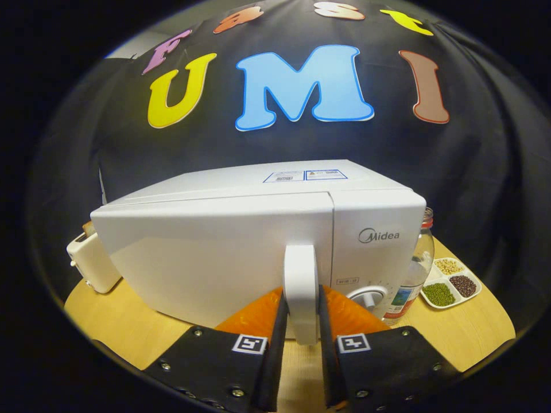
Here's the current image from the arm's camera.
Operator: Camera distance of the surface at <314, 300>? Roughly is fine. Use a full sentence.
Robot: The surface at <314, 300> has a depth from the camera of 101 mm.
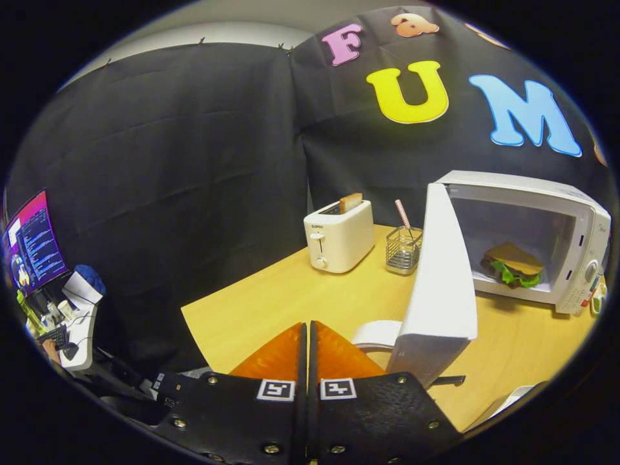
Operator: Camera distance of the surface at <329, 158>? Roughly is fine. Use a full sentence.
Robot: The surface at <329, 158> has a depth from the camera of 954 mm.
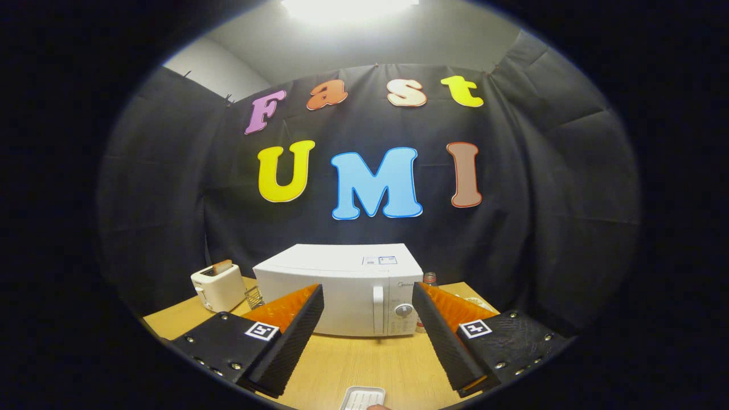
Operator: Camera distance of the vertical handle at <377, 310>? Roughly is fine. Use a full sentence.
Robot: The vertical handle at <377, 310> has a depth from the camera of 342 mm.
